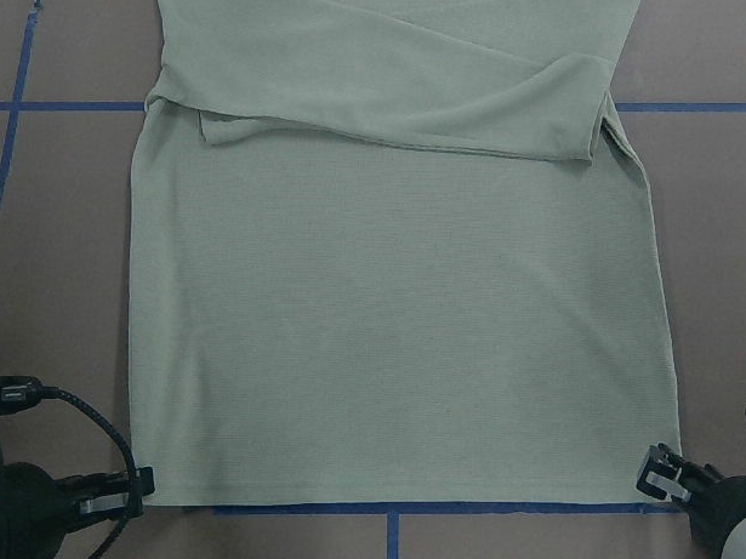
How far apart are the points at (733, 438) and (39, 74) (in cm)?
79.0
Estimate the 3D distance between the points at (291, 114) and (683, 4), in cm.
45.2
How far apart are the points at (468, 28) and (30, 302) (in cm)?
52.9
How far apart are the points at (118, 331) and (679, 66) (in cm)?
64.4
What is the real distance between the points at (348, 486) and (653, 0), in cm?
60.8
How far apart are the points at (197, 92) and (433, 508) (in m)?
0.474
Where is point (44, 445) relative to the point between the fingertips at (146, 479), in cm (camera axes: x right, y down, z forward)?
-11.7, -0.7, 7.5
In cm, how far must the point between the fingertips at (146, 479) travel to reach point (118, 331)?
16.5
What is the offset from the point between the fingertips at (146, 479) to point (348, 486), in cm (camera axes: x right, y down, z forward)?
16.1, 2.7, 6.4
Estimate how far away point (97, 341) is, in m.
0.806
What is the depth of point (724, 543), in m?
0.565
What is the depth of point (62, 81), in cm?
90.1
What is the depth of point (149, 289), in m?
0.785
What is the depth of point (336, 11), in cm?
93.6
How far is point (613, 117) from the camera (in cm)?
87.9
